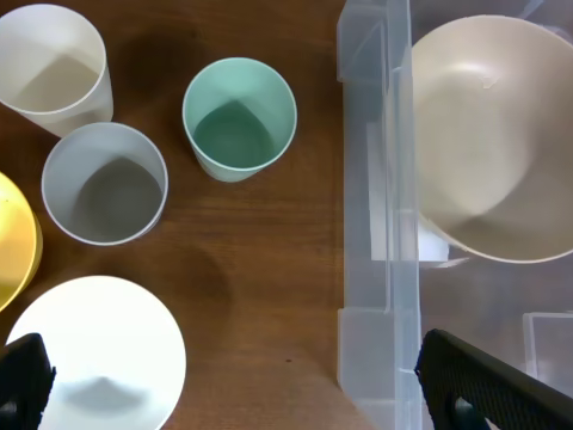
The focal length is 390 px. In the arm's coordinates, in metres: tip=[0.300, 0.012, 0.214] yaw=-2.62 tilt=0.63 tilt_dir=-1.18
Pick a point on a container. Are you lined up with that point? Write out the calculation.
Container: at (519, 309)
Spot straight below the gripper: (209, 303)
Gap right in the picture ≈ 0.277 m
Gap up in the picture ≈ -0.006 m
Picture right, in the arm's axes = (cos(yaw), sin(yaw)) = (cos(-2.62), sin(-2.62)) = (-0.867, -0.498)
Picture up, in the arm's axes = (-sin(yaw), cos(yaw)) = (0.498, -0.867)
Move = gap right × picture right + gap up × picture up = 0.277 × (-0.867, -0.498) + (-0.006) × (0.498, -0.867) = (-0.243, -0.133) m
Goal = tip + move = (0.300, 0.012) + (-0.243, -0.133) = (0.057, -0.121) m
Distance to move = √((-0.243)² + (-0.133)²) = 0.277 m
Lined up (within 0.02 m)? 0.277 ≥ 0.02, so no
